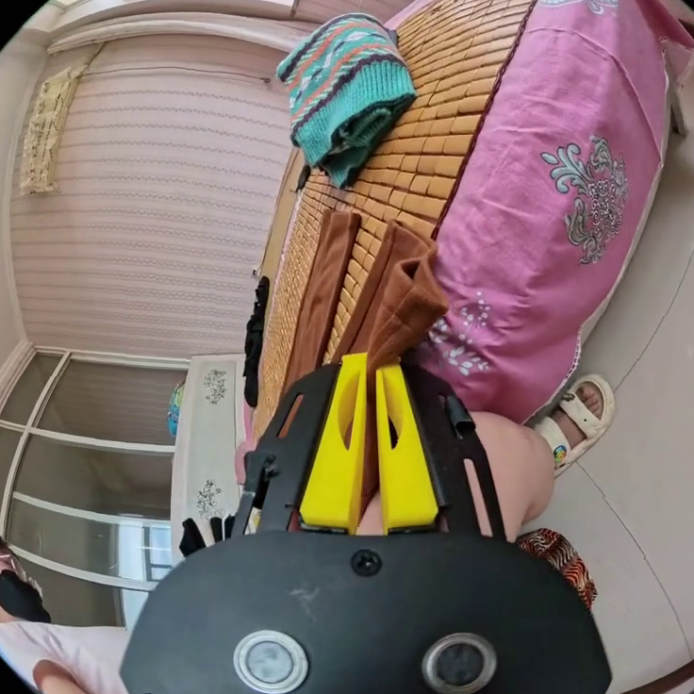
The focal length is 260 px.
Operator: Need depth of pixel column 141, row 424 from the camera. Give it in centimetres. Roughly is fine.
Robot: Roughly 213 cm
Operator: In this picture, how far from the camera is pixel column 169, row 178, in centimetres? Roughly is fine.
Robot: Roughly 123 cm
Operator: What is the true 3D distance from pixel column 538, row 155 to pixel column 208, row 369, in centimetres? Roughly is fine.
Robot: Roughly 221 cm
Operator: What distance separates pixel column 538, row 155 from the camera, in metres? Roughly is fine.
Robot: Roughly 0.12 m
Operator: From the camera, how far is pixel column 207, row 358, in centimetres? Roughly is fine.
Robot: Roughly 202 cm
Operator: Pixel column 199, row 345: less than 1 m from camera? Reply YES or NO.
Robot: NO
